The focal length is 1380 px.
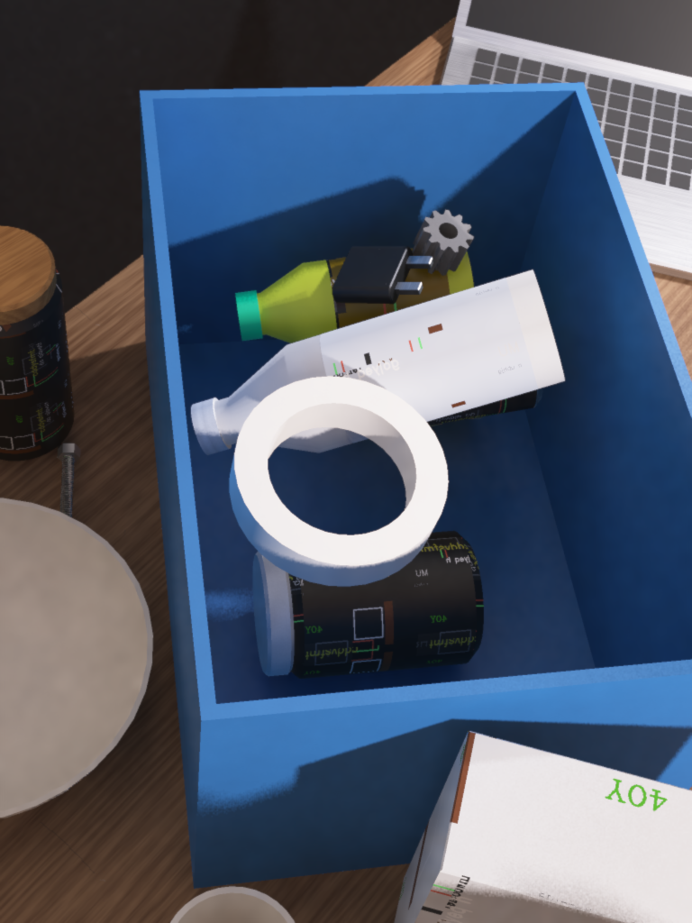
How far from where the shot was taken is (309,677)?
787 millimetres

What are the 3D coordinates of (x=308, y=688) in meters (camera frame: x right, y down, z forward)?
(-0.022, 0.134, 0.813)

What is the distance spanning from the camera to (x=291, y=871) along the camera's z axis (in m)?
0.743

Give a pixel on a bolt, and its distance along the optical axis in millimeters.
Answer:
(68, 461), 877 millimeters

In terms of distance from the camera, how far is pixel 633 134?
110.5 centimetres

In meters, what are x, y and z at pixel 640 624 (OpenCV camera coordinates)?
(0.163, 0.090, 0.764)

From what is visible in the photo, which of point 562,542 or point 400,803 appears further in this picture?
point 562,542

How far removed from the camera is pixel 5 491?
2.858ft

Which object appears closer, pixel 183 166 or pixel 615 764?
pixel 615 764

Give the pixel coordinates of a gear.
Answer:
(442, 241)

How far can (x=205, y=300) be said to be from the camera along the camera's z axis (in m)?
0.915

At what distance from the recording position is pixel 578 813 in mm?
576

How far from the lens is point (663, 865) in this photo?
56.7 cm

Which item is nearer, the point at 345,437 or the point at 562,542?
the point at 345,437

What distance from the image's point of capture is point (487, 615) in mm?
854

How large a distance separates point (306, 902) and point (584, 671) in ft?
0.803

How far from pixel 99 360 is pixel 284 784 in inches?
15.65

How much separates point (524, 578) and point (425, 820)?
0.211 m

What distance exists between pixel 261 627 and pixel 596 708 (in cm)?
23.6
